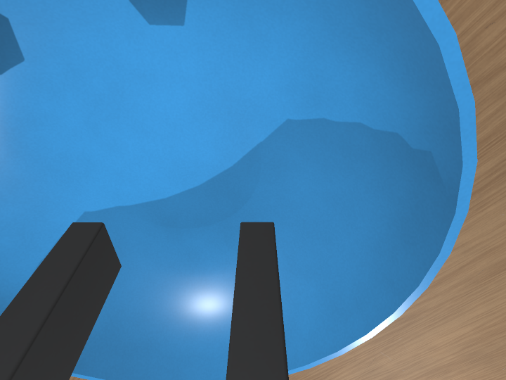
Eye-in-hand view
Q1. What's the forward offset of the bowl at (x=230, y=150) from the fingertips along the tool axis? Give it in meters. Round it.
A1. The along-axis distance from the fingertips to the bowl at (x=230, y=150) works out to 0.04 meters.

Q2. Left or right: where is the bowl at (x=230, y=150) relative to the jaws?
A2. Compared with the jaws, the bowl at (x=230, y=150) is off to the right.

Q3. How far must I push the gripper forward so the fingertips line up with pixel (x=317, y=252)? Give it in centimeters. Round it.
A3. Projected onto the approach axis, the distance from the fingertips to pixel (x=317, y=252) comes to 3 centimeters.

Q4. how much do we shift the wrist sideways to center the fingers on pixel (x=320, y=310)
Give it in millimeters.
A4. Taken left-right from the claw, pixel (x=320, y=310) is located 49 millimeters right.

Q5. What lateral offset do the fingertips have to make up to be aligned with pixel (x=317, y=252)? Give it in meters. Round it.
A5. Taken left-right from the claw, pixel (x=317, y=252) is located 0.05 meters right.

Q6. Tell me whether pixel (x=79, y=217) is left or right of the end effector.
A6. Compared with the jaws, pixel (x=79, y=217) is off to the left.

